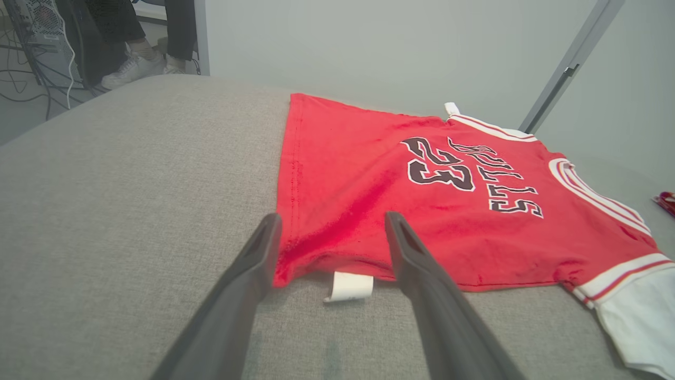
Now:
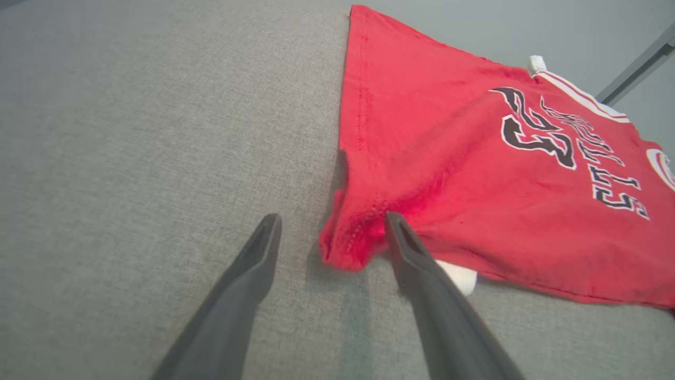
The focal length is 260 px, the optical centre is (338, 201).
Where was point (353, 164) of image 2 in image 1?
[284, 218]
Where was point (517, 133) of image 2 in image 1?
[422, 171]
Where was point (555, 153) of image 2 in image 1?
[451, 182]
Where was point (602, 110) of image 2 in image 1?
[510, 135]
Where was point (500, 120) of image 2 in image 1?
[405, 165]
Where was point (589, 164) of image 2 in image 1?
[488, 184]
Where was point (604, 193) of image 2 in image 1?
[500, 203]
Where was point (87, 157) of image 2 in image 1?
[95, 243]
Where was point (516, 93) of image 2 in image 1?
[420, 141]
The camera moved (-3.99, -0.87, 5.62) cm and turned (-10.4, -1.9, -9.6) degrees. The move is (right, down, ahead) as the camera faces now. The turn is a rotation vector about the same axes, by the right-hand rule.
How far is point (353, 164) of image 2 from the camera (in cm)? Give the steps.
Same point in image 1: (284, 218)
Lens distortion: small
Without the rotation = (284, 218) rotated by (10.4, 1.9, 9.6) degrees = (294, 162)
Parallax in x = 294 − 353 = -59 px
Pixels from centre = 294 − 338 = -44 px
Depth = (focal length × move right − pixels from centre × move ahead) / parallax = (260 × (-3.99) − (-44) × 5.62) / (-59) = (-1037.4 − (-247.28)) / (-59) = -790.12 / (-59) = 13.4 cm
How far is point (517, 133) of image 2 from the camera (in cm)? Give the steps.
Same point in image 1: (422, 171)
Lens distortion: small
Without the rotation = (422, 171) rotated by (10.4, 1.9, 9.6) degrees = (443, 137)
Parallax in x = 443 − 517 = -74 px
Pixels from centre = 443 − 338 = 105 px
Depth = (focal length × move right − pixels from centre × move ahead) / parallax = (260 × (-3.99) − 105 × 5.62) / (-74) = (-1037.4 − 590.1) / (-74) = -1627.5 / (-74) = 22.0 cm
